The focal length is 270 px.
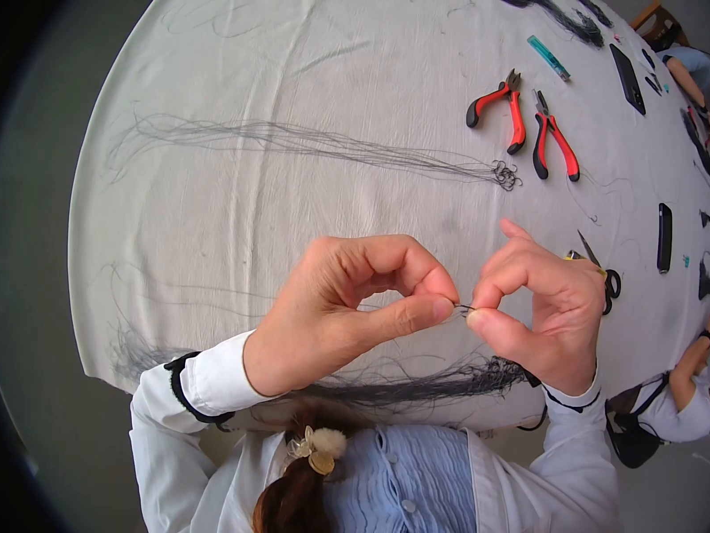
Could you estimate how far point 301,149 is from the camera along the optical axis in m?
0.234

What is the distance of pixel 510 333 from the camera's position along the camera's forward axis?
0.361 feet

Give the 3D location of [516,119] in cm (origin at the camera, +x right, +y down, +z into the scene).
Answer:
(16.9, -16.4, 22.7)

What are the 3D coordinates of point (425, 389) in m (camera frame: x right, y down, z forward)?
(0.071, 0.129, 0.258)

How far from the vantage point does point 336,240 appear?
0.429ft

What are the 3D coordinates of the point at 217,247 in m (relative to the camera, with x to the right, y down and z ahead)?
(-0.133, -0.018, 0.238)

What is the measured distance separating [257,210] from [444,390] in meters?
0.258

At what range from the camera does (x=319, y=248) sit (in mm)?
130

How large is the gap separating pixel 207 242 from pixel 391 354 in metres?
0.210

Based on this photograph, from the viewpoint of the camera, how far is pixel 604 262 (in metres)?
0.257

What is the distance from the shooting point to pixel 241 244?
239 millimetres

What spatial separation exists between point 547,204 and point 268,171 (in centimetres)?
30.0

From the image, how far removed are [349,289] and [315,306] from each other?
1.9cm

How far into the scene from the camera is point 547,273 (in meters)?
0.105

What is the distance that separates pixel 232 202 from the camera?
0.771 ft

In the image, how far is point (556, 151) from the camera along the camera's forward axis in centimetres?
24.3
